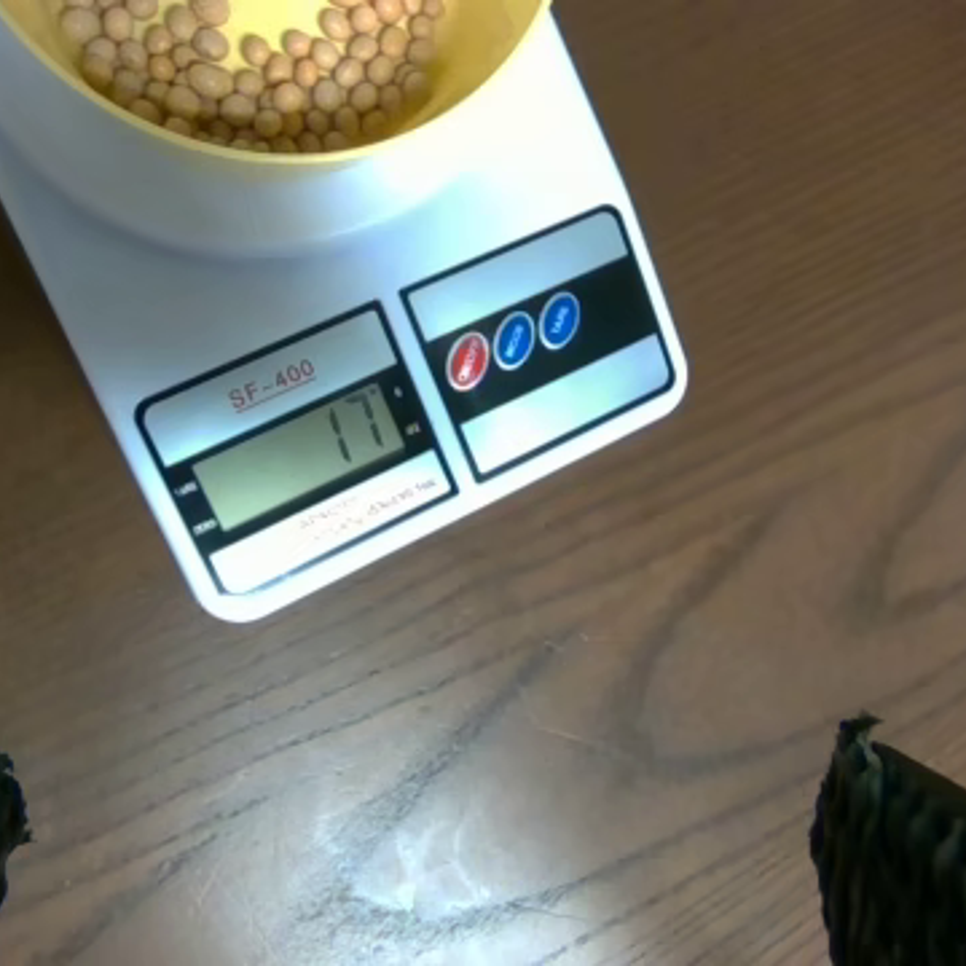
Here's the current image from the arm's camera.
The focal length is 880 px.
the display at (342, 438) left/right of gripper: left
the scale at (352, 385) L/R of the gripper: left
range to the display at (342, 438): 224mm
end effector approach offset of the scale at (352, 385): 141mm
